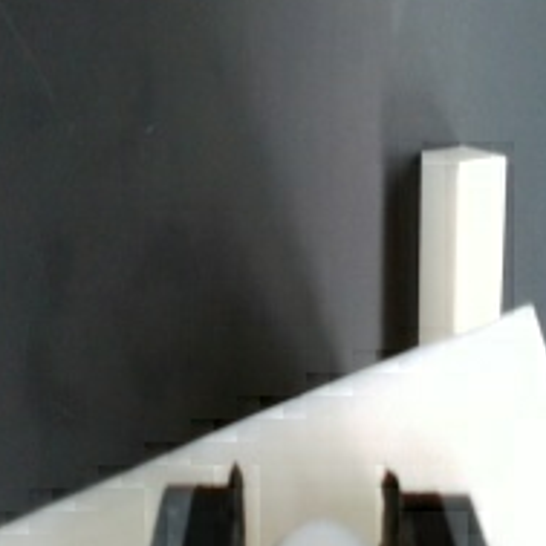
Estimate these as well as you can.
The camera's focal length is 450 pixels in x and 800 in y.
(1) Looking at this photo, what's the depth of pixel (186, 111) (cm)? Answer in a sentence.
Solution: In camera coordinates, pixel (186, 111) has a depth of 18.2cm.
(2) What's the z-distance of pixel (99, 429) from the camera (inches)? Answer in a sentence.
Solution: Pixel (99, 429) is at a depth of 7.5in.
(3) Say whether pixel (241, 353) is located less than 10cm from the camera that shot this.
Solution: No
